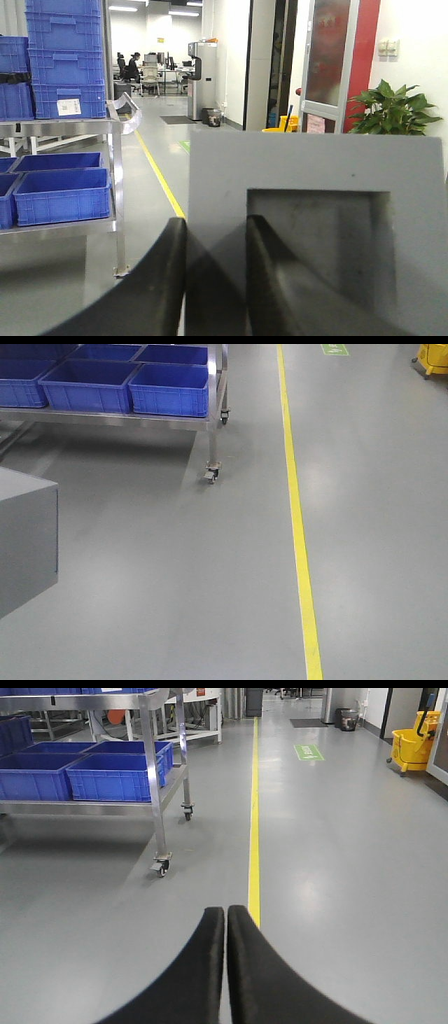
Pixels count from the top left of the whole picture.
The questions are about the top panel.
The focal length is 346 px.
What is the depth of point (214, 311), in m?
0.11
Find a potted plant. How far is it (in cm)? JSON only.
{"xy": [395, 111], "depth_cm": 237.4}
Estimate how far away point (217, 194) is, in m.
0.11
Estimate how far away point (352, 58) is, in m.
2.79
